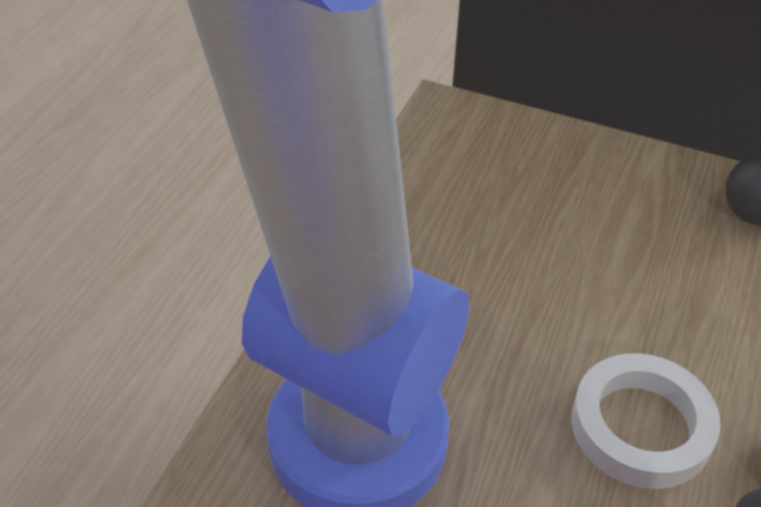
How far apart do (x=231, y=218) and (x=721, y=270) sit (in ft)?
4.384

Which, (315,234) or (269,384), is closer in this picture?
(315,234)

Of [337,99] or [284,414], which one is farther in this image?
[284,414]

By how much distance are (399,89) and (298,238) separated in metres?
1.931

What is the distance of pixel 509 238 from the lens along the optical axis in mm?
900

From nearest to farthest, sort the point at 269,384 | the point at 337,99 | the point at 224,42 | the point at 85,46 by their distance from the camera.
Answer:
the point at 224,42 < the point at 337,99 < the point at 269,384 < the point at 85,46

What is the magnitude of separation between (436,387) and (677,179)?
1.448 ft

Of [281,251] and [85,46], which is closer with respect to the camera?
[281,251]

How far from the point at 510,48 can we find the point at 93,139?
1.335 m

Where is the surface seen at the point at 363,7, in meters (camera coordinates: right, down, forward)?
(-0.006, -0.090, 0.343)

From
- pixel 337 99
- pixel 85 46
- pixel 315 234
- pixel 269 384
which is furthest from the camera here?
pixel 85 46

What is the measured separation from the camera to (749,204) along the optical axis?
87.9 centimetres

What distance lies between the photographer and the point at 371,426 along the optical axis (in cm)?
65.5

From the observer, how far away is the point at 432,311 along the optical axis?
578mm

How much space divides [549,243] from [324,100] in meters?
0.533

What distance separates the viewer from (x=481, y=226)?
0.911 meters

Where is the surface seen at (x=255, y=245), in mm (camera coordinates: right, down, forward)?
(-265, -18, 1987)

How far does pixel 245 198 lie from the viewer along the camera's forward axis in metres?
2.086

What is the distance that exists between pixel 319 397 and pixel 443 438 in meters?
0.117

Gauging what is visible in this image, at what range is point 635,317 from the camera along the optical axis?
835mm

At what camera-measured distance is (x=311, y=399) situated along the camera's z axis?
0.656 meters

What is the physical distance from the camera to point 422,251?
34.93 inches

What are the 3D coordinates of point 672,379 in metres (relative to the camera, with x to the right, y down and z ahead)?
(0.237, 0.102, 0.759)
